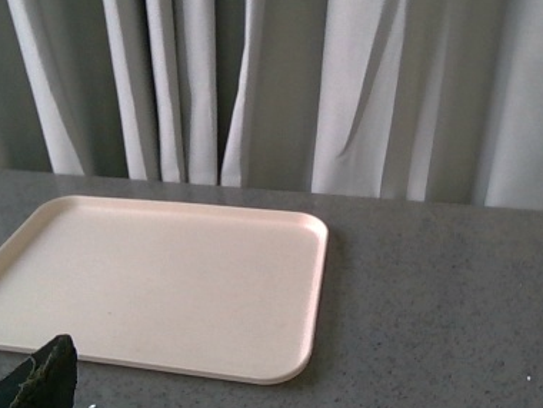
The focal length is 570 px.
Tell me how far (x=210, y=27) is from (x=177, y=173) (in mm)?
181

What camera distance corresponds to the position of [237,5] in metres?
0.558

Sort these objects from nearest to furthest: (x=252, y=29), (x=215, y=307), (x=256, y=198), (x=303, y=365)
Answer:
(x=303, y=365) < (x=215, y=307) < (x=252, y=29) < (x=256, y=198)

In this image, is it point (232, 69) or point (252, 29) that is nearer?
point (252, 29)

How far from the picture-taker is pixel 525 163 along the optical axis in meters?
0.578

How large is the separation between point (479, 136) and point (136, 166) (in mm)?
387

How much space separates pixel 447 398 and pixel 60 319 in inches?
12.20

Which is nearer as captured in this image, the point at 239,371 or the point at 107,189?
the point at 239,371

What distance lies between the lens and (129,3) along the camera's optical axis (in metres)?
0.567

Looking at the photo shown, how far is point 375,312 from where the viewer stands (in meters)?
0.473

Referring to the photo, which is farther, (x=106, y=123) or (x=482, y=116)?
(x=106, y=123)

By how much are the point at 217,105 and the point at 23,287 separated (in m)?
0.271

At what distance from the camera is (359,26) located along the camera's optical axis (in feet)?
1.692

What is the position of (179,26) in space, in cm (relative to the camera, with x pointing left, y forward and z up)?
(9.2, 57.3, 17.6)

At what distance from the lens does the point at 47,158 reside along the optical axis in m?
0.720

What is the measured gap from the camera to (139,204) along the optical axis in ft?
2.016

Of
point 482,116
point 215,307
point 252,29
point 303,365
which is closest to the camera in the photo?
point 303,365

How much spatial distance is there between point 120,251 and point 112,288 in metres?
0.059

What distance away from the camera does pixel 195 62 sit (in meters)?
0.584

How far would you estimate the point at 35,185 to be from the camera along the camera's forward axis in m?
0.678

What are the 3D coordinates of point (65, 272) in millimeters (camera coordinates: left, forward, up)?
(192, 523, -64)

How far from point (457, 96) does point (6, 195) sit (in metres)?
0.511

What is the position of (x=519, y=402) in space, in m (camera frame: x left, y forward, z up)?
(-0.172, 0.389, -0.138)
